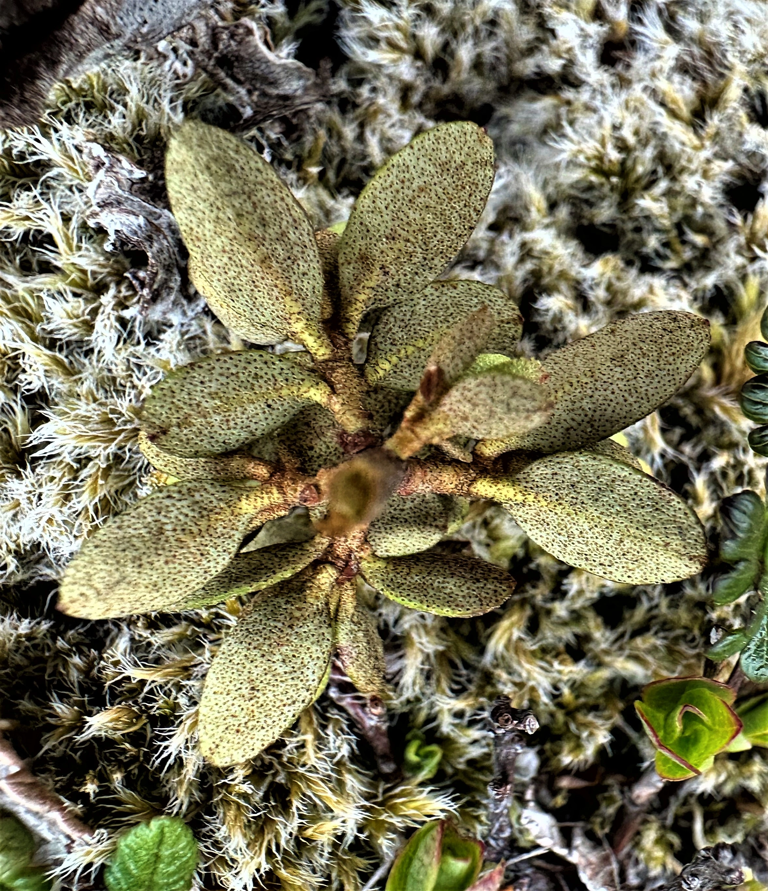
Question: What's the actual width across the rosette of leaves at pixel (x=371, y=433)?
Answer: 5.3 centimeters.

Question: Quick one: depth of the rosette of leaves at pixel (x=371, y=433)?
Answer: 9.9 centimeters.

